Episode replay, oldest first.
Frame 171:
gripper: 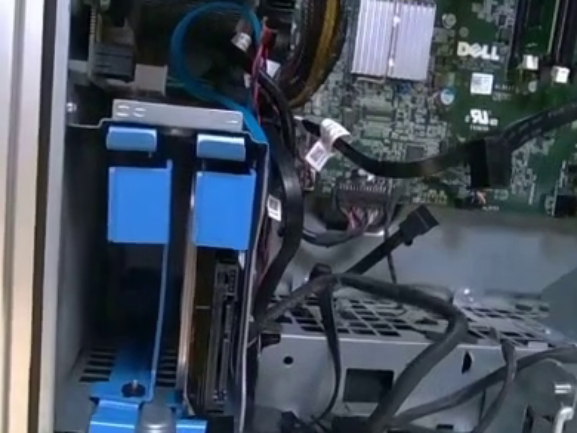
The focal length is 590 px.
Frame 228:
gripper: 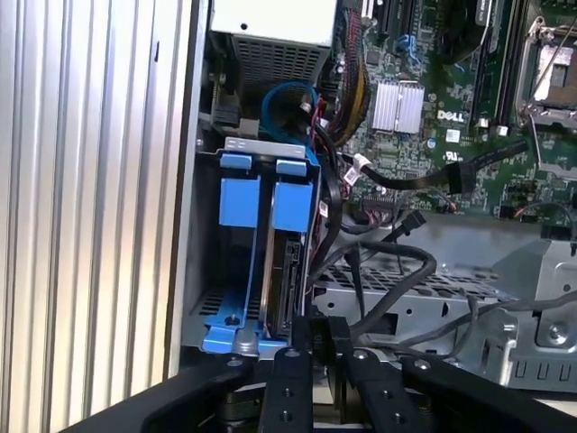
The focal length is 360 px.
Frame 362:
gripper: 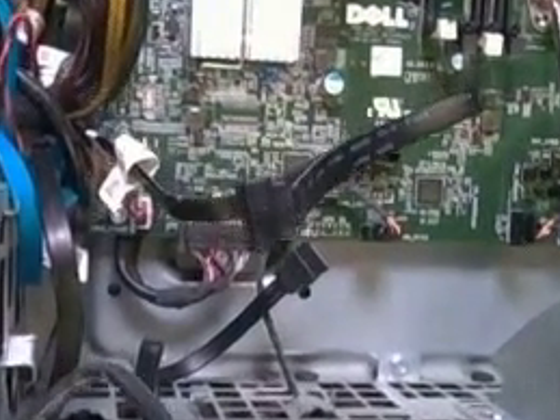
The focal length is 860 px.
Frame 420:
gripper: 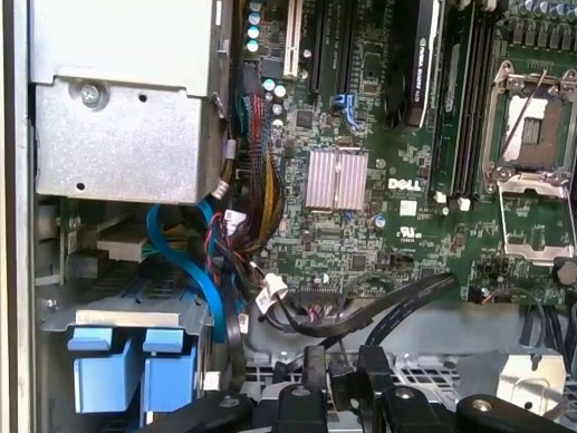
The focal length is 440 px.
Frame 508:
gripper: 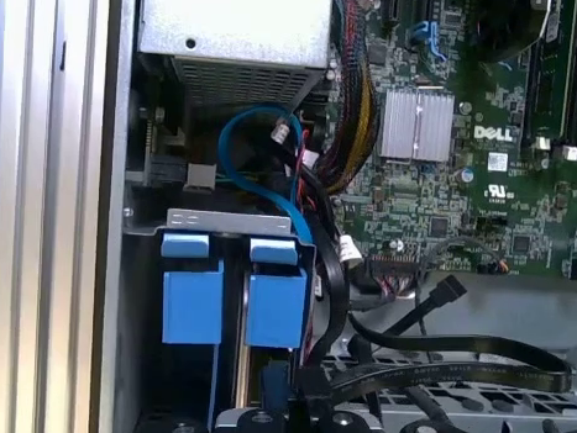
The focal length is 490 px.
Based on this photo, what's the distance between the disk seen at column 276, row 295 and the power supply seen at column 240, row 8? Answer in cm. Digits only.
9.8
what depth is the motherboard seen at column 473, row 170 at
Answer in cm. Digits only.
32.8
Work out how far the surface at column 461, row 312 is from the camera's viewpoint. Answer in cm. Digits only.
34.5
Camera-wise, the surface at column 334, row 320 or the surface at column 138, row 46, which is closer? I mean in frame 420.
surface at column 138, row 46
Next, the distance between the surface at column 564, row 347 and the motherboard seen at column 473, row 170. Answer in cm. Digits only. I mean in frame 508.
14.8
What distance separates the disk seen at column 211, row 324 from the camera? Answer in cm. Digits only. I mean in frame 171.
21.2
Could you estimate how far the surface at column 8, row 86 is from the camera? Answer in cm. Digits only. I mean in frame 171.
32.8
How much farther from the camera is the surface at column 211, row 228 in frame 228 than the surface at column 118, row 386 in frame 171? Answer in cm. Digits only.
3.7
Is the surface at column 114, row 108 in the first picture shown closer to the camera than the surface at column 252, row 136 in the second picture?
Yes.
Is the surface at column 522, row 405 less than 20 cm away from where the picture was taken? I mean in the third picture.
No.
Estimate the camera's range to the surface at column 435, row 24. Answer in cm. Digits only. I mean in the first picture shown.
35.0
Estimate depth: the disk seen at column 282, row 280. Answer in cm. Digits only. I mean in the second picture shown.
20.8
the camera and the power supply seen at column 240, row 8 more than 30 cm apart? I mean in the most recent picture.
No.
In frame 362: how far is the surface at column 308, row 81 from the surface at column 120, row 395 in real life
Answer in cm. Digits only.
14.5
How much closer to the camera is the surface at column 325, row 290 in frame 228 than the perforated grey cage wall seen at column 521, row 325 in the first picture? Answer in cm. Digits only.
7.6
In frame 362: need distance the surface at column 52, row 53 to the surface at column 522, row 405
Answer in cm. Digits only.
21.4
